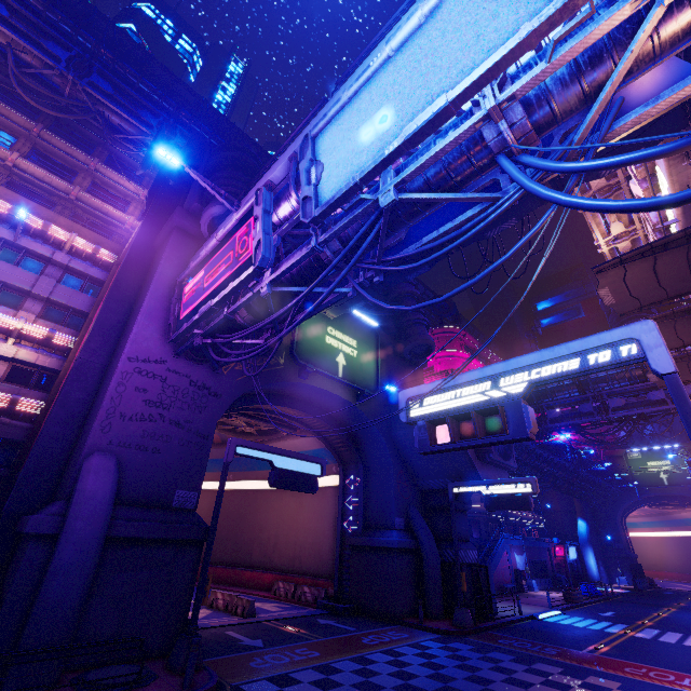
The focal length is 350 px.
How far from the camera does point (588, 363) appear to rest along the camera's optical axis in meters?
6.25

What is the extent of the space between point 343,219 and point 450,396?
5123 mm

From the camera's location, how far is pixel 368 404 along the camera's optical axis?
24.5m

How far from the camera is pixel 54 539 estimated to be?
1088cm

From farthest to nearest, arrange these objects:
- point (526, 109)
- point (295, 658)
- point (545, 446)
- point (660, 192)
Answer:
point (545, 446)
point (660, 192)
point (295, 658)
point (526, 109)

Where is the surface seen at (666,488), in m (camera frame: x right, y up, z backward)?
(47.27, -21.05, -50.84)

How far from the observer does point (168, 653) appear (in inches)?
471

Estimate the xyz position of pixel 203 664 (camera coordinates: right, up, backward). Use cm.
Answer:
(-463, -1040, -1126)

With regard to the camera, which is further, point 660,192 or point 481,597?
point 481,597

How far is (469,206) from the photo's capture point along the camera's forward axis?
9.21 m

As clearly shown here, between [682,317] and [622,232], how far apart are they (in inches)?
548

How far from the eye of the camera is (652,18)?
5004 mm

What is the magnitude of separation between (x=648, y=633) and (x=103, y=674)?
28.0 metres

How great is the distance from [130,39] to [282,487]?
153 ft

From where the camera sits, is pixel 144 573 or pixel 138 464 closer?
pixel 144 573

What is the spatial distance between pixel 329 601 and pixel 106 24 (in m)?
54.1

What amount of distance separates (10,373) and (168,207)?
575 inches

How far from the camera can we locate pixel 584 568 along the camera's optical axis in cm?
5088

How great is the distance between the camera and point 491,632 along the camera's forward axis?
1859cm

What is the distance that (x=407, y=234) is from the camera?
11.0 m

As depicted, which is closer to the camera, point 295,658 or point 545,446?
point 295,658

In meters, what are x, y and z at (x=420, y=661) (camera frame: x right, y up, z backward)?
(2.90, -12.21, -13.36)

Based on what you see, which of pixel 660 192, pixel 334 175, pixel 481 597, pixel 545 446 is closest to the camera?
pixel 334 175
